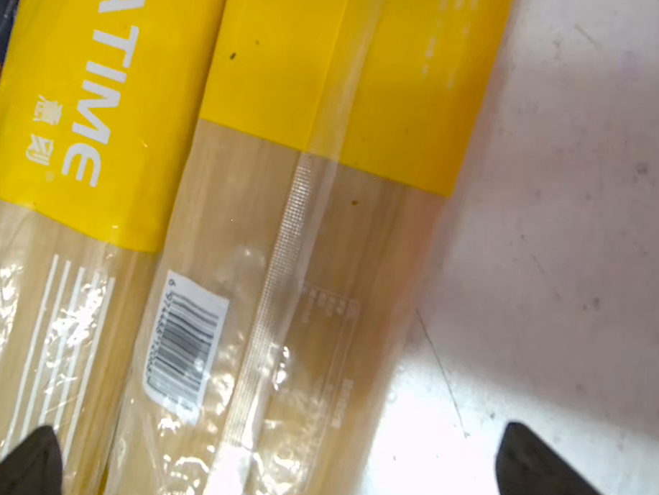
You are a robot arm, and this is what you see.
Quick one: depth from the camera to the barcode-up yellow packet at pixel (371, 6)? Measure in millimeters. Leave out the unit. 125
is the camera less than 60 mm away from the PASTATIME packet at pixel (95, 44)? no
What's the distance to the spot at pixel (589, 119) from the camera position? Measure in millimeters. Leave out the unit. 138
